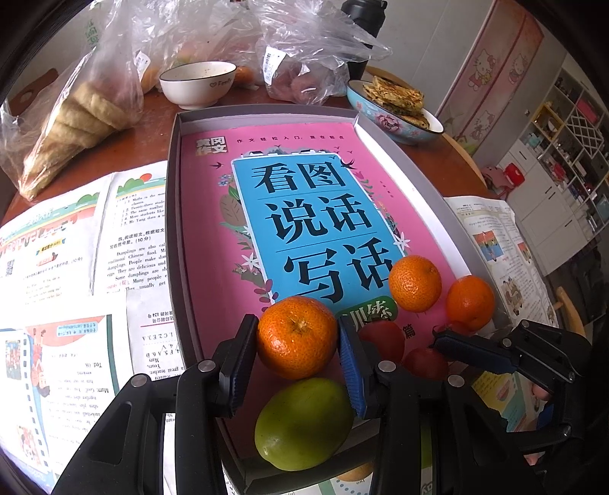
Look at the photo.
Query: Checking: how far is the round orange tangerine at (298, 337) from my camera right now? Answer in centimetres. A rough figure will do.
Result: 10 centimeters
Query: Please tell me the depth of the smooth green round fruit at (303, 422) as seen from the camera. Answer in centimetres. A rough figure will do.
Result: 8 centimeters
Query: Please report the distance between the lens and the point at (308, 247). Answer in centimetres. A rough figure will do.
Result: 16 centimeters
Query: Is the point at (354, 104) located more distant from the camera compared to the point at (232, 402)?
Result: Yes
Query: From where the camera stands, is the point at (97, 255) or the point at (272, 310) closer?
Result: The point at (272, 310)
